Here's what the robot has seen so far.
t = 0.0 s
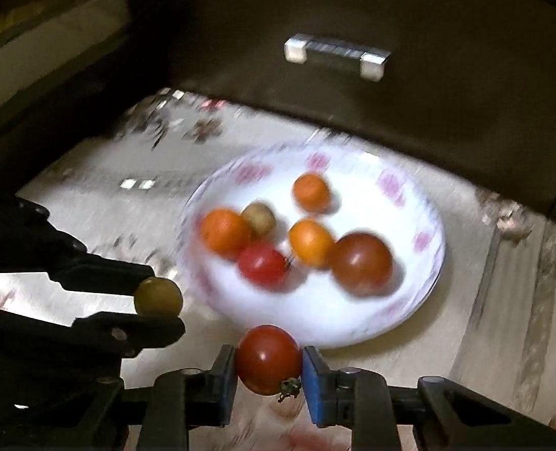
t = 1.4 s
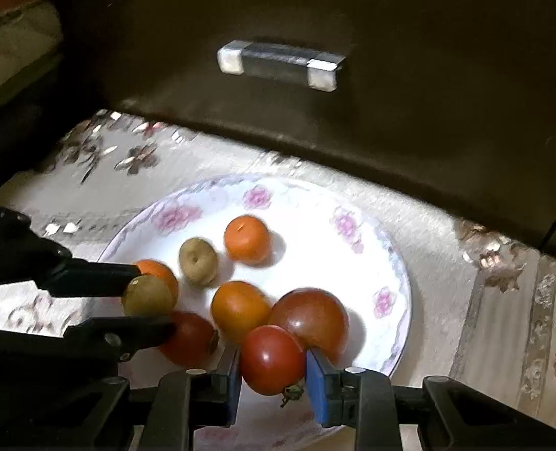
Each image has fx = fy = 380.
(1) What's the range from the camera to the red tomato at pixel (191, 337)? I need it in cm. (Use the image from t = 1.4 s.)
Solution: The z-distance from the camera to the red tomato at pixel (191, 337) is 17.7 centimetres.
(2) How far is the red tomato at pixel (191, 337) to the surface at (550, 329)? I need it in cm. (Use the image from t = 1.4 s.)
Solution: The estimated distance from the surface at (550, 329) to the red tomato at pixel (191, 337) is 22.6 centimetres.
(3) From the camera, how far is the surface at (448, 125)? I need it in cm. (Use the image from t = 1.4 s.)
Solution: The surface at (448, 125) has a depth from the camera of 22.8 centimetres.
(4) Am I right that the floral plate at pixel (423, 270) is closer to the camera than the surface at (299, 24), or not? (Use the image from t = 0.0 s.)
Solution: yes
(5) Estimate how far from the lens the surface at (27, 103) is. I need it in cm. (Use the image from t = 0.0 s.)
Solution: The distance between the lens and the surface at (27, 103) is 33.4 centimetres.
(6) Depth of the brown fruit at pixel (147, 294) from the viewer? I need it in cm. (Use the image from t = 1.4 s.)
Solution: The distance from the camera to the brown fruit at pixel (147, 294) is 17.7 centimetres.
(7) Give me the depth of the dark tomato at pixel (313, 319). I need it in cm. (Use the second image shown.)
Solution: The distance between the lens and the dark tomato at pixel (313, 319) is 16.8 centimetres.
